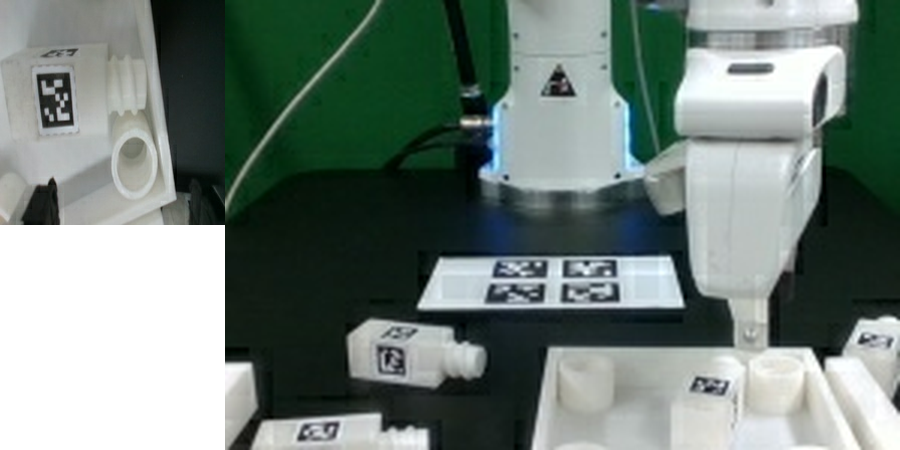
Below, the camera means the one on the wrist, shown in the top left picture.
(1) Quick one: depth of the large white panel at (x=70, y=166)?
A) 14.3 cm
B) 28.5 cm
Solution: A
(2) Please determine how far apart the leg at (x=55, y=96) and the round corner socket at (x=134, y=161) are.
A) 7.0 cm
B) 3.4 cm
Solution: A
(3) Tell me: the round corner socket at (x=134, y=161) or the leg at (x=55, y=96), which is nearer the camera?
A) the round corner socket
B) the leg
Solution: B
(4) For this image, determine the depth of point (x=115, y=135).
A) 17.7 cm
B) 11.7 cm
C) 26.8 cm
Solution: B
